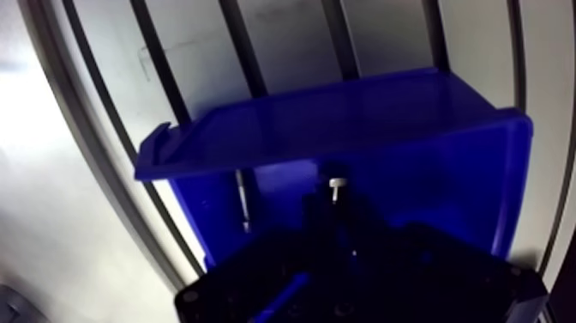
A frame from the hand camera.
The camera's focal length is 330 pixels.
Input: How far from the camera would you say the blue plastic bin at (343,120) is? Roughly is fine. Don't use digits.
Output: thirteen centimetres
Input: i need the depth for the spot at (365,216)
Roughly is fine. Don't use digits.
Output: fourteen centimetres
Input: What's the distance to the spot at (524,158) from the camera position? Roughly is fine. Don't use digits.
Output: nine centimetres
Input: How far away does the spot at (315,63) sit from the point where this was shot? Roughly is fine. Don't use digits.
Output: sixteen centimetres
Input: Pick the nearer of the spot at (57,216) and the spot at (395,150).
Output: the spot at (395,150)
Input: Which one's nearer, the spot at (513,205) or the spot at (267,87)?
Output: the spot at (513,205)
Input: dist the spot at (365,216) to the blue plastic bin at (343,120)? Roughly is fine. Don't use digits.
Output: four centimetres
